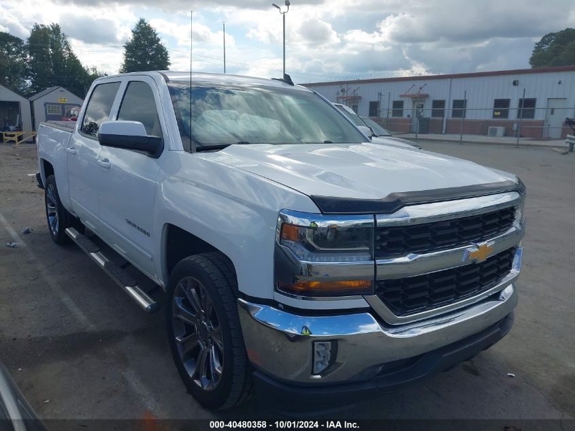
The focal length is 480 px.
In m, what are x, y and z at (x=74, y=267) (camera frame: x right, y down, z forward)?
(-2.36, 0.58, 5.36)

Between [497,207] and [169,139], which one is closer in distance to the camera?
[497,207]

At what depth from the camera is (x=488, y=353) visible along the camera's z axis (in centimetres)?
365

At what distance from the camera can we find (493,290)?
9.08ft

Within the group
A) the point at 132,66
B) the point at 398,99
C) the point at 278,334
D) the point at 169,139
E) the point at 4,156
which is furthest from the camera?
the point at 132,66

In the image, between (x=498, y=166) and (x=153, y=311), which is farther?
(x=498, y=166)

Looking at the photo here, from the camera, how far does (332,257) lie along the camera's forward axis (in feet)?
7.08

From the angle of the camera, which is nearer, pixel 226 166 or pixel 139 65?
pixel 226 166

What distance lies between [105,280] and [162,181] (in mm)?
2327

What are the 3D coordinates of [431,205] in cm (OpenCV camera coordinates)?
(69, -5, 234)

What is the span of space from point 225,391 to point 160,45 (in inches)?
3037

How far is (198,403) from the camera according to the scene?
2.91 metres

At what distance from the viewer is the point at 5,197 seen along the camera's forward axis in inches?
377

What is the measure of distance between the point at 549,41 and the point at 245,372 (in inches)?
3583

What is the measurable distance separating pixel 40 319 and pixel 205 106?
7.58ft

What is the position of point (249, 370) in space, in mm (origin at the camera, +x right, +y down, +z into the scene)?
(-196, 794, 2488)

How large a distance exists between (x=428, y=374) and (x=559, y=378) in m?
1.53

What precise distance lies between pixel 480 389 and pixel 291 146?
207 centimetres

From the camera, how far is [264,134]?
3547mm

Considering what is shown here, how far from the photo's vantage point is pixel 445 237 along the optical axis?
2.40 m

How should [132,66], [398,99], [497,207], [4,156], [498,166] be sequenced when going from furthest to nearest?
[132,66]
[398,99]
[4,156]
[498,166]
[497,207]

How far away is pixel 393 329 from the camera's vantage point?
2264mm

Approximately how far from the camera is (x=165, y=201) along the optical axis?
305 cm
